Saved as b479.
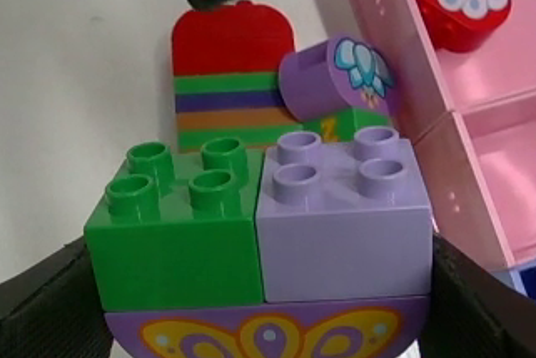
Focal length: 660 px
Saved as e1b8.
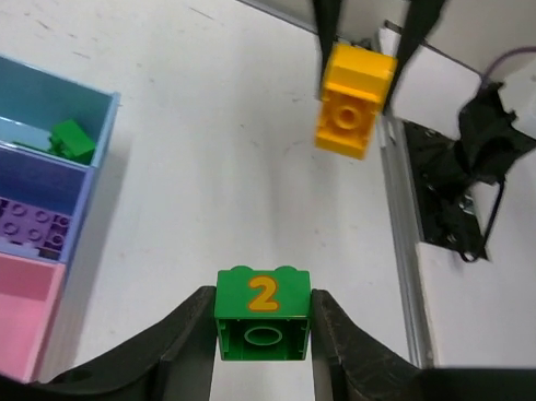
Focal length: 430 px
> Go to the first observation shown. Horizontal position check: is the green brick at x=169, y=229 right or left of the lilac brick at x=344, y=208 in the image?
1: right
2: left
2
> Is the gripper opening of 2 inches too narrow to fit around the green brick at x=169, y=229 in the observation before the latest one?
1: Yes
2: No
2
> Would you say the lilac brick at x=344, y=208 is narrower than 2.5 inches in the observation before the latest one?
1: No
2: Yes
2
